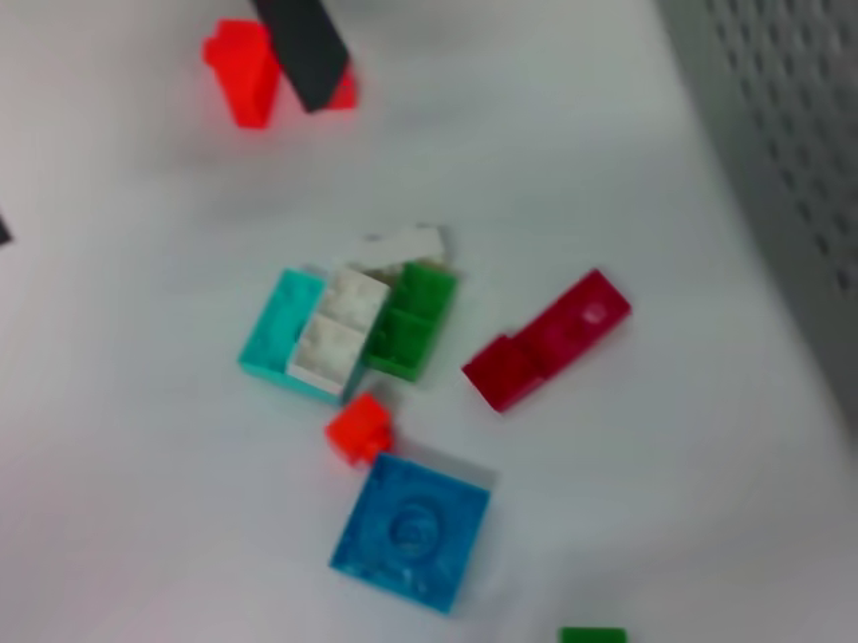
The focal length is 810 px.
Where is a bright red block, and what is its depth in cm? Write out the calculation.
Position in the image: (358, 434)
Edge pixels: (341, 455), (386, 410)
Apparent size = sqrt((386 - 341)^2 + (455 - 410)^2) = 64 px
Actual size: about 1.6 cm
Depth = focal length * actual size / apparent size = 810 * 1.6 / 64 = 20.2 cm
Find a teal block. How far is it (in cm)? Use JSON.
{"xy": [266, 354], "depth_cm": 22.3}
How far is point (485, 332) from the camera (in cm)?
23.8
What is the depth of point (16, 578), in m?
0.213
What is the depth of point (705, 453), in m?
0.222
